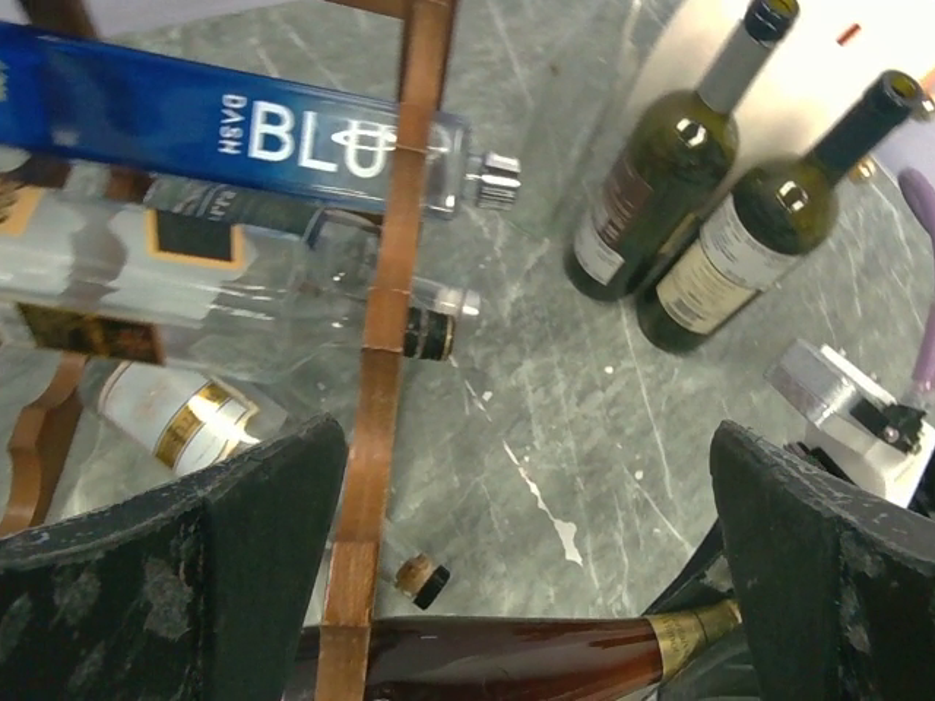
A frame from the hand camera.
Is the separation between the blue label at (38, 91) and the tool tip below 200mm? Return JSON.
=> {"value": false}
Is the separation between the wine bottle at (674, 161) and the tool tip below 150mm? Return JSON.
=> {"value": false}
